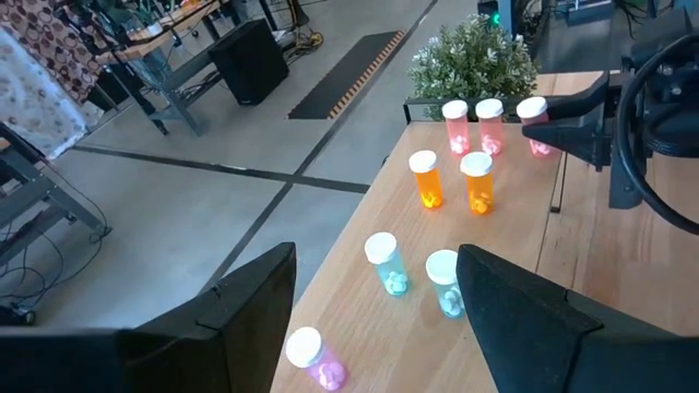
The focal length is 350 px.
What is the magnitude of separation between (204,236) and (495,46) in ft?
6.552

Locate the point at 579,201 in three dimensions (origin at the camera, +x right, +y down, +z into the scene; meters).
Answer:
(0.323, 0.003, 0.498)

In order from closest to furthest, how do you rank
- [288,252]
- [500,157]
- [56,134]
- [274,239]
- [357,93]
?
[288,252]
[500,157]
[274,239]
[357,93]
[56,134]

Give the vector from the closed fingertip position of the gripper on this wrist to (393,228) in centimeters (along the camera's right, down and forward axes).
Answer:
(3.4, 1.2, 26.3)

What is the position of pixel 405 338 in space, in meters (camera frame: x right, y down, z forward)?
(0.044, 0.114, 0.287)

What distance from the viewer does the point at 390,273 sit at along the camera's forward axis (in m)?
0.299

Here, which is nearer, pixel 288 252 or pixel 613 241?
pixel 288 252

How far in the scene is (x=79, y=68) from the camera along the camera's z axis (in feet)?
11.789

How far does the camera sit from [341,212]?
1899 mm

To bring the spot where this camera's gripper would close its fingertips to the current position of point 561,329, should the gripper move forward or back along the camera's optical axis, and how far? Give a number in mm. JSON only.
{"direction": "back", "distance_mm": 45}

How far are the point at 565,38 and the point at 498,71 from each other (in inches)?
78.77

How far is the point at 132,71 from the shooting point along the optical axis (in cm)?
317.9

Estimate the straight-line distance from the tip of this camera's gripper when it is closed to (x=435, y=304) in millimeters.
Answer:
212

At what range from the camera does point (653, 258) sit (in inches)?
16.16

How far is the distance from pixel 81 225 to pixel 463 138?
10.432 ft

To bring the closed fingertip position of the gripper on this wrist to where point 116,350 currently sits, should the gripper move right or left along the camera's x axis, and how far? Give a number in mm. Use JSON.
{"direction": "left", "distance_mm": 33}

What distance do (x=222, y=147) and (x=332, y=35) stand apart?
74.83 inches

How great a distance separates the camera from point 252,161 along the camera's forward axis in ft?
8.419

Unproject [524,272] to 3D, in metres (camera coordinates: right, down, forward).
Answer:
(0.042, 0.018, 0.086)

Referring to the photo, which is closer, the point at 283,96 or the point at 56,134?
the point at 283,96

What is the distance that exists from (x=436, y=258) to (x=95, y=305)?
236.2 centimetres

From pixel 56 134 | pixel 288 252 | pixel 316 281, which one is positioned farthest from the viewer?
pixel 56 134

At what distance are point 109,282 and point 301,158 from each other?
1.384 metres

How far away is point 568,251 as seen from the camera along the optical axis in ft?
1.476

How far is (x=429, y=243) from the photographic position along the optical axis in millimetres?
344

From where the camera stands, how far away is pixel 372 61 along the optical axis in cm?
309.9

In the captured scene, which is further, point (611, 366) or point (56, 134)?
point (56, 134)
